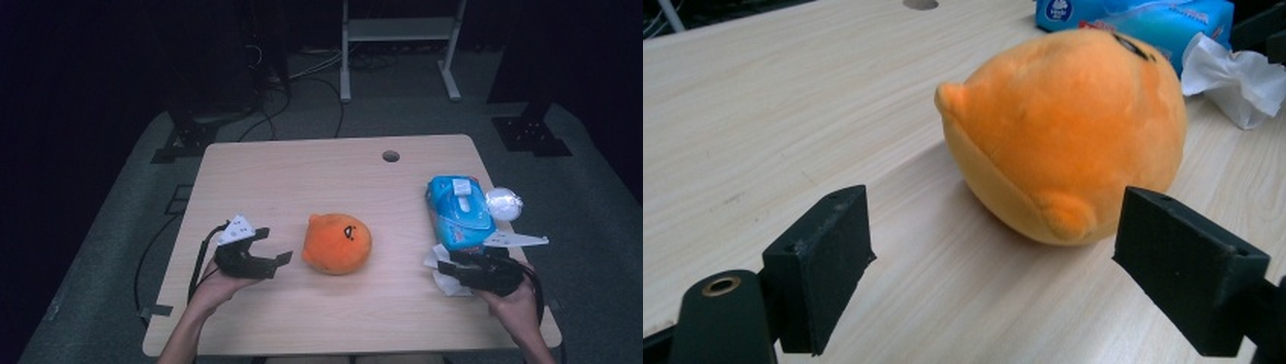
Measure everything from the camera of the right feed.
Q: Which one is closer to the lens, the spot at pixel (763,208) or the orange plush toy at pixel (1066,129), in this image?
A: orange plush toy at pixel (1066,129)
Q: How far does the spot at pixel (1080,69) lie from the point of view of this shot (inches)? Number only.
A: 5.8
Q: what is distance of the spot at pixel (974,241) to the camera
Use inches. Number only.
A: 8.2
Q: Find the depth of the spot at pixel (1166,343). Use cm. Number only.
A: 17.6
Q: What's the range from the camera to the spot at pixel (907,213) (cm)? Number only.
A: 21.8
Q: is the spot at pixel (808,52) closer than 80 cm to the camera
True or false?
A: true
